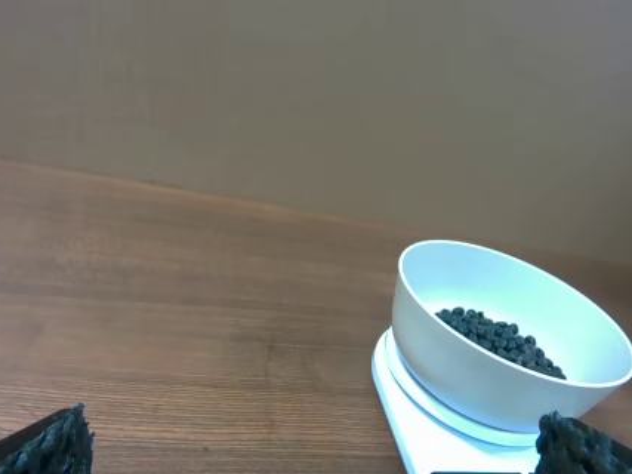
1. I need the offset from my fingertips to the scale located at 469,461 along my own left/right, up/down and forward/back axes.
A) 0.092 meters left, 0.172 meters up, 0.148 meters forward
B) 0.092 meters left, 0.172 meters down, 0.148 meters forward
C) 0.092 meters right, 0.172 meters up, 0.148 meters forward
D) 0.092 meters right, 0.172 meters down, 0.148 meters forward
D
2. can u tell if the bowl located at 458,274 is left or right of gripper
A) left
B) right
B
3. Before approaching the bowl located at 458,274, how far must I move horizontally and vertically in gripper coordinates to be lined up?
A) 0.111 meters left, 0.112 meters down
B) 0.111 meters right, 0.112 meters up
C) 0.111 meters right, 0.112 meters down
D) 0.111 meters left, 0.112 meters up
C
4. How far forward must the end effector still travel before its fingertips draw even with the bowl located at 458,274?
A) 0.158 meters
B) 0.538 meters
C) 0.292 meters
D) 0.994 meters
C
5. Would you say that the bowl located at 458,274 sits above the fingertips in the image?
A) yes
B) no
A
